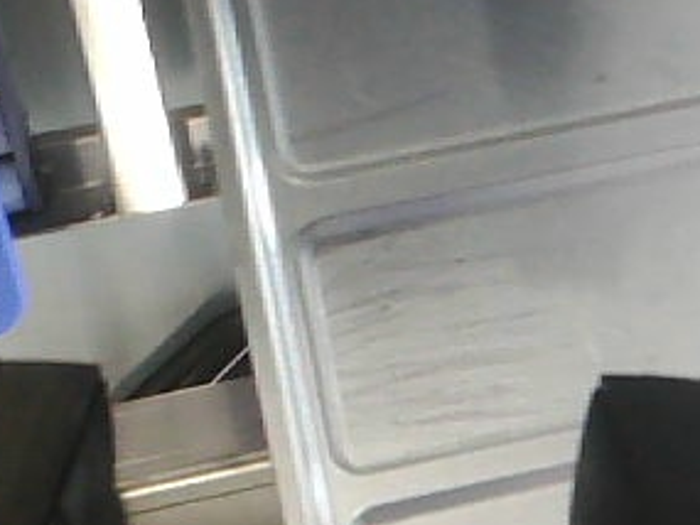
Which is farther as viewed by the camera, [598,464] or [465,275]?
[465,275]

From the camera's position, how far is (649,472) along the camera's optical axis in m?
0.100

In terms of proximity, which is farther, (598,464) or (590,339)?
(590,339)

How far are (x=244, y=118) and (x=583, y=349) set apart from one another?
0.062m

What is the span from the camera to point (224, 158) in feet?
0.553

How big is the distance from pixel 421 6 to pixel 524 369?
0.189 feet

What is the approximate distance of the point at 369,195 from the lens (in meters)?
0.173

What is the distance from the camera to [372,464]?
18.6 centimetres

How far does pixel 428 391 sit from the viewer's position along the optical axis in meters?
0.184

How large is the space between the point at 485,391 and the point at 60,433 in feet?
0.306

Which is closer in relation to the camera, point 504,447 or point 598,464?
point 598,464

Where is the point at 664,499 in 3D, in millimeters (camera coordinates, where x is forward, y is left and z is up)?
(97, -24, -18)

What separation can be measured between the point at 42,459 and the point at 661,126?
109 mm

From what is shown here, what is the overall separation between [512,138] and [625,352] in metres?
0.037

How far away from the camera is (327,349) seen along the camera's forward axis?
0.180 m

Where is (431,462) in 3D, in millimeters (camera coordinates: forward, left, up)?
(188, -12, -30)

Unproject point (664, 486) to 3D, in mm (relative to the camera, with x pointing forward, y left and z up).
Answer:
(98, -25, -18)

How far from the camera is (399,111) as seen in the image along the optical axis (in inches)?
6.67

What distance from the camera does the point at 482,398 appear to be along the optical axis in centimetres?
18.5

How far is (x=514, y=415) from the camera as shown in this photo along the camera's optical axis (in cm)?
18.7

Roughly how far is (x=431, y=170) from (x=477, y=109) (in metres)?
0.011
